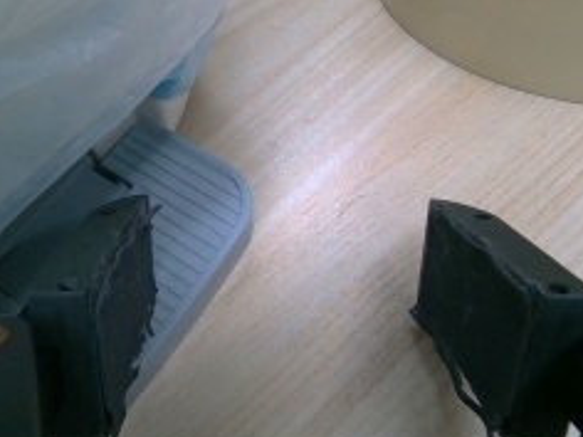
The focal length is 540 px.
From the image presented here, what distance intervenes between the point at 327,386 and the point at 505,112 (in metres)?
0.082

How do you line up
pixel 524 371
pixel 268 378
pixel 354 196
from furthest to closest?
pixel 354 196 > pixel 268 378 > pixel 524 371

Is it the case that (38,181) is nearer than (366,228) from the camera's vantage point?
Yes

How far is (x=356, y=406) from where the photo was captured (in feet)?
0.341

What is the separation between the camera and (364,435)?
0.332 ft

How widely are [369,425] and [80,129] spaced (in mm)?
74

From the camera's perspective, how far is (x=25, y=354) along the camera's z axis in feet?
0.191

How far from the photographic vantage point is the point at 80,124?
0.081 m

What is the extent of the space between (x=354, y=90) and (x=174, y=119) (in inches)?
1.95

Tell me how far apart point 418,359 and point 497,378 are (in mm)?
35

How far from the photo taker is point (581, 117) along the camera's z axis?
5.33 inches

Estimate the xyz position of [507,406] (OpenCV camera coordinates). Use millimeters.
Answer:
(27, 24, 71)

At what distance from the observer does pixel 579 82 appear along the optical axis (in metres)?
0.135

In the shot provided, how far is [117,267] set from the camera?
7.5cm

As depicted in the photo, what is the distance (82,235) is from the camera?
8.0 centimetres

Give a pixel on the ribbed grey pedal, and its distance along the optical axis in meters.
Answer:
[184, 208], 0.116 meters

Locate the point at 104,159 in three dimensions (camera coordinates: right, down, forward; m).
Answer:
(-0.042, -0.013, 0.118)

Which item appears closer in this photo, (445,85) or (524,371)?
(524,371)
